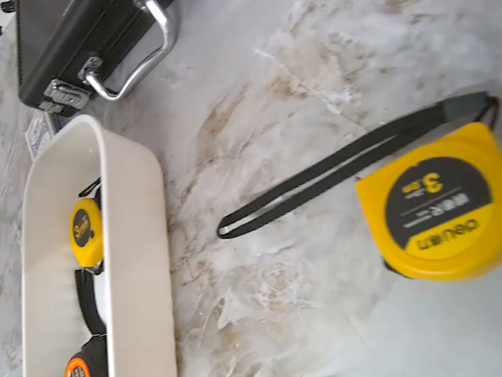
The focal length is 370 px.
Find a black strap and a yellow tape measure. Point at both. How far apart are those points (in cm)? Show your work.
Black strap: at (404, 129), depth ≈ 18.2 cm
Yellow tape measure: at (441, 201), depth ≈ 14.9 cm
Difference across the image ≈ 3.5 cm
Depth difference = 18.2 - 14.9 = 3.3 cm
Total distance = √(difference across the image² + depth difference²) = √(3.5² + 3.3²) = 4.8 cm
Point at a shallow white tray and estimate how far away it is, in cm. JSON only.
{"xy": [88, 152], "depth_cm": 35.1}
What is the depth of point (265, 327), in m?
0.238
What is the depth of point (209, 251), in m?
0.277
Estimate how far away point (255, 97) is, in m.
0.255
